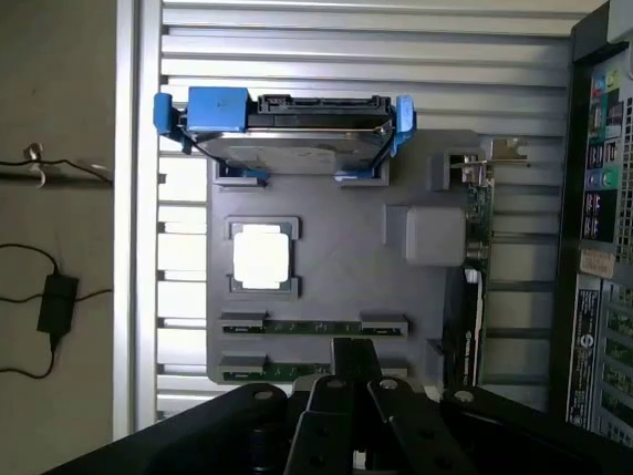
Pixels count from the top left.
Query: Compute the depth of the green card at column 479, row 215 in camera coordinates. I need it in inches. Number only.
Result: 11.0
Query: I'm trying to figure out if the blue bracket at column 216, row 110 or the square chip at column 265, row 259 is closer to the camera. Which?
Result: blue bracket
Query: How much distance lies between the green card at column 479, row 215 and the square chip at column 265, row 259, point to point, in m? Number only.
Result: 0.159
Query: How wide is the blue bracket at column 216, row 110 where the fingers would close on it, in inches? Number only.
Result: 1.1
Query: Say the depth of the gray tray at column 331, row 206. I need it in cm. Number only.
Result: 34.6
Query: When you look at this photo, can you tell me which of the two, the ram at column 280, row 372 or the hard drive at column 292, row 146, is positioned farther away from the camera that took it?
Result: ram
